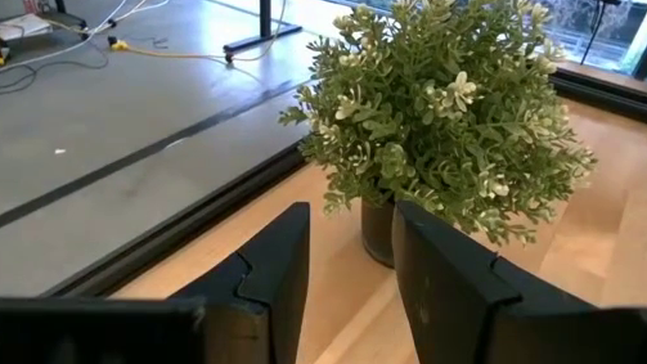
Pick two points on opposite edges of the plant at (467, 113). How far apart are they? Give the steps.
Actual size ≈ 14.3 cm
Edge pixels: (320, 163), (551, 86)
Size in pixels = √((551 - 320)² + (163 - 86)²) = 243 px
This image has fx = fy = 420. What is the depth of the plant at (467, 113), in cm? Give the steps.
Distance = focal length × actual size / size in pixels = 420 × 14.3 / 243 = 24.7 cm
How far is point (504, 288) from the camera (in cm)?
6.2
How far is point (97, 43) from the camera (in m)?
2.773
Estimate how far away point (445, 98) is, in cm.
22.3
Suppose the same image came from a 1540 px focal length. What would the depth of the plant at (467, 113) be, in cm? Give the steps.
Distance = focal length × actual size / size in pixels = 1540 × 14.3 / 243 = 90.6 cm
